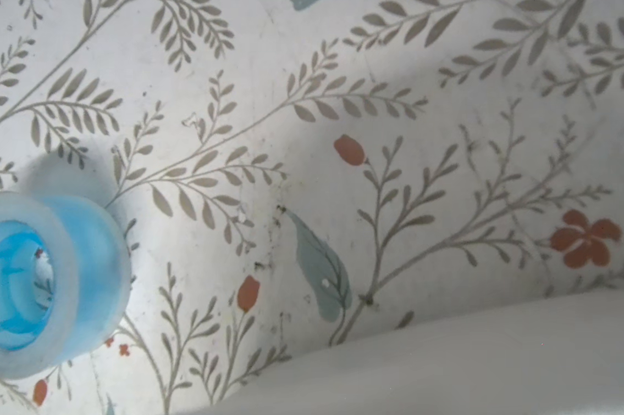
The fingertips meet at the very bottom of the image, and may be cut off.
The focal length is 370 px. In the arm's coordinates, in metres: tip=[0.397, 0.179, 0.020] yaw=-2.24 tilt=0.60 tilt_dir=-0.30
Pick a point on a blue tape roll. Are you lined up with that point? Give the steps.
Blue tape roll: pixel (28, 318)
Spot straight below the gripper: (348, 390)
Offset right in the image ≈ -0.103 m
Offset up in the image ≈ 0.017 m
Image right, in the arm's axes = (cos(yaw), sin(yaw)) = (cos(-2.24), sin(-2.24)) = (-0.620, -0.784)
Image up, in the arm's axes = (-sin(yaw), cos(yaw)) = (0.784, -0.620)
Move = offset right × image right + offset up × image up = -0.103 × (-0.620, -0.784) + 0.017 × (0.784, -0.620) = (0.077, 0.070) m
Target = tip + move = (0.397, 0.179) + (0.077, 0.070) = (0.474, 0.249) m
Length of the move = √(0.077² + 0.070²) = 0.104 m
Lined up (within 0.02 m)? 0.104 ≥ 0.02, so no
